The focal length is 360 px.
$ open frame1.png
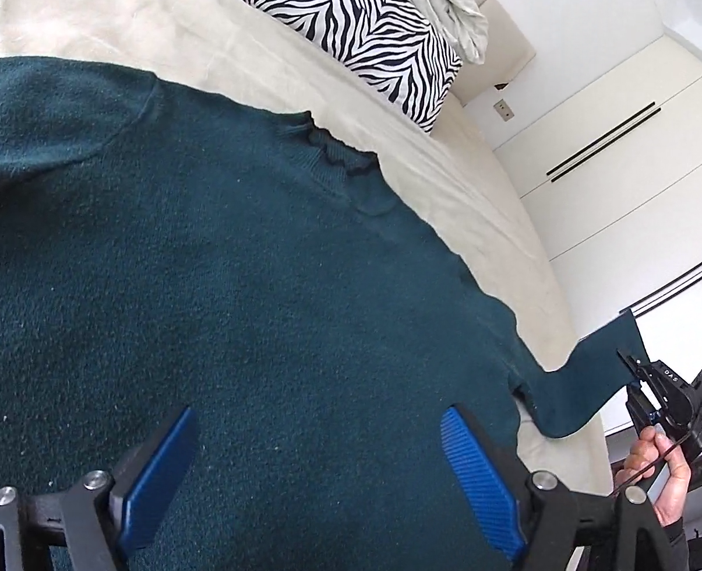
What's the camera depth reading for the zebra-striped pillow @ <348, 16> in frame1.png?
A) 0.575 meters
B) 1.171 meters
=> A) 0.575 meters
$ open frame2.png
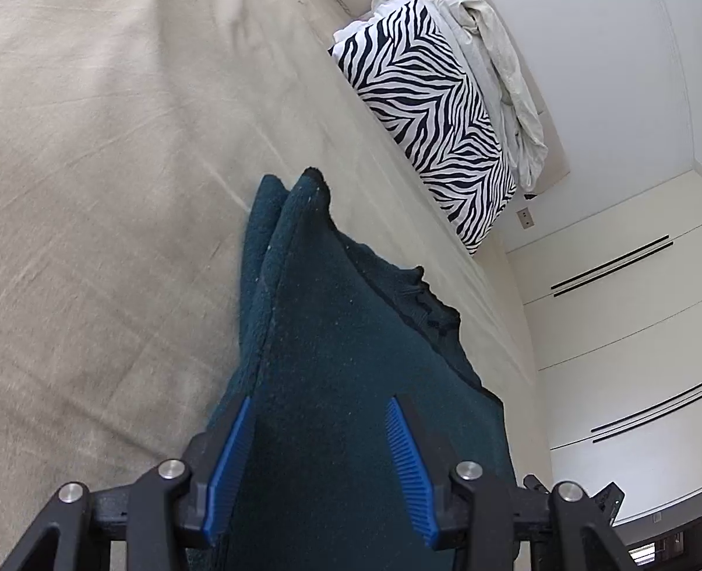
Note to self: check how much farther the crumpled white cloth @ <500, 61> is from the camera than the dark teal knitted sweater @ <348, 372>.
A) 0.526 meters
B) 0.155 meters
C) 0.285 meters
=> A) 0.526 meters
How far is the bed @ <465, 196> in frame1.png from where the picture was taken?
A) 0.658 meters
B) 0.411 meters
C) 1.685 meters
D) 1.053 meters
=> A) 0.658 meters
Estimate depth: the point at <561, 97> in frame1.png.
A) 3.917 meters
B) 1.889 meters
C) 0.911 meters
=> B) 1.889 meters
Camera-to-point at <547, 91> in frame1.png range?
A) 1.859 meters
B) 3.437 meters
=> A) 1.859 meters
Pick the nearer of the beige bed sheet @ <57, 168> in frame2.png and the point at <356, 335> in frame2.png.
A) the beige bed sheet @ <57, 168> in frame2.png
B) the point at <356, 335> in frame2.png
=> A) the beige bed sheet @ <57, 168> in frame2.png
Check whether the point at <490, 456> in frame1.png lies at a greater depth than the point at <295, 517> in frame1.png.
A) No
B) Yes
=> A) No
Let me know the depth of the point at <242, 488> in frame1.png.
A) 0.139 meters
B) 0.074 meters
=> A) 0.139 meters
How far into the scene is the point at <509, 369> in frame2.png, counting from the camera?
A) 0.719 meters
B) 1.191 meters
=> A) 0.719 meters
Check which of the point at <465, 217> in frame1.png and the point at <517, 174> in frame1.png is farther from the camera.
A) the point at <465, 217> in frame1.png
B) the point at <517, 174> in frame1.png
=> B) the point at <517, 174> in frame1.png
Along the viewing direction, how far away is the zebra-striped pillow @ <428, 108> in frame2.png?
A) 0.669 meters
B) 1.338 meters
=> A) 0.669 meters
